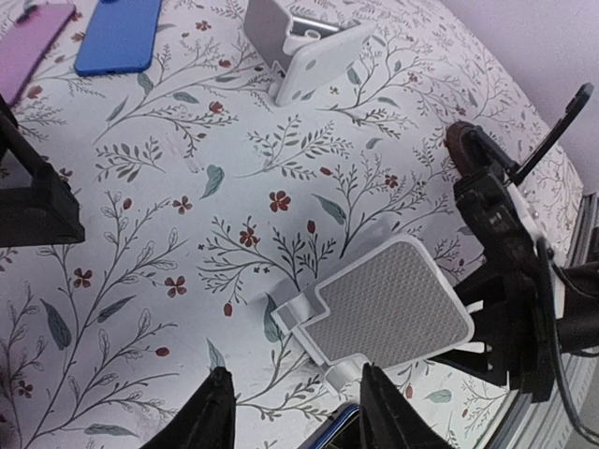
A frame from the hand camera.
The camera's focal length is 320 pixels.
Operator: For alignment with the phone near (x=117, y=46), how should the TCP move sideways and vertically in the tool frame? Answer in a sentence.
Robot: To face the phone near (x=117, y=46) head-on, the hand should translate 16.0 cm to the left and 13.0 cm up.
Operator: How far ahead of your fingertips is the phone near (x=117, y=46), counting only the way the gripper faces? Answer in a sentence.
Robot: Along the tool axis, the phone near (x=117, y=46) sits beyond the tool tip by 20.5 cm.
